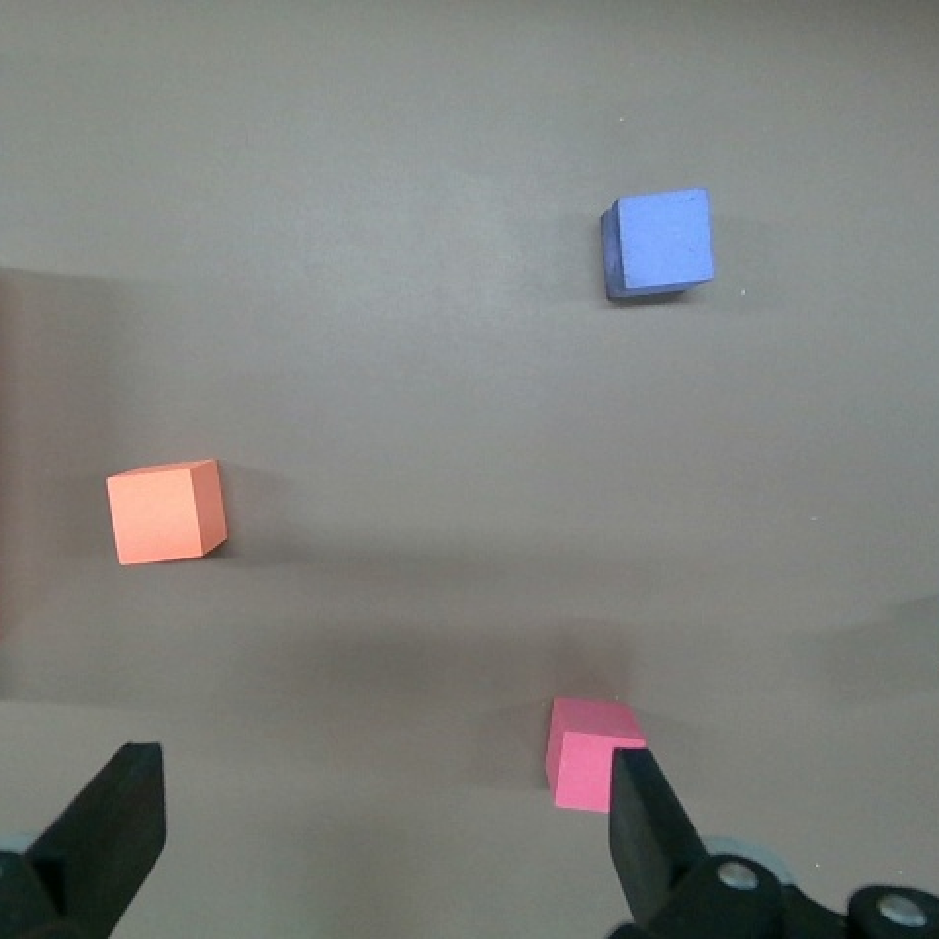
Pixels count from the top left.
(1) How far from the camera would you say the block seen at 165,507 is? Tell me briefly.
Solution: Close to 52 cm.
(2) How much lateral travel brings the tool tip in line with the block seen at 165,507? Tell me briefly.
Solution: Just about 18 cm left.
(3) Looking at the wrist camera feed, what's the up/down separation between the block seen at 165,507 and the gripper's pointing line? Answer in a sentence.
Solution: Nudge it 1 cm up.
